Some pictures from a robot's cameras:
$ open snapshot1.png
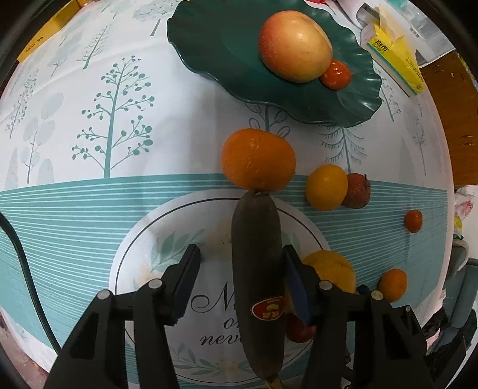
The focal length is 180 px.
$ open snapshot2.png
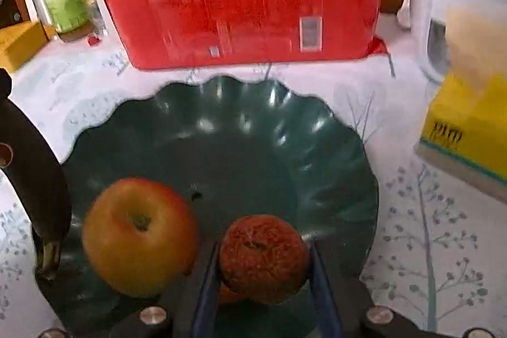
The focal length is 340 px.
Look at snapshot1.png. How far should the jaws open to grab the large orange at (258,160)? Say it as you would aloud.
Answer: four centimetres
